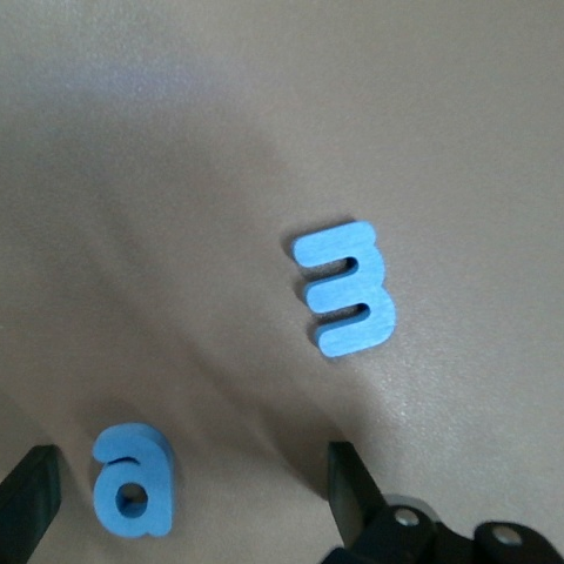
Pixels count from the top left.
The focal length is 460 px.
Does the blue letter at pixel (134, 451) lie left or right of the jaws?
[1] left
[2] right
[1] left
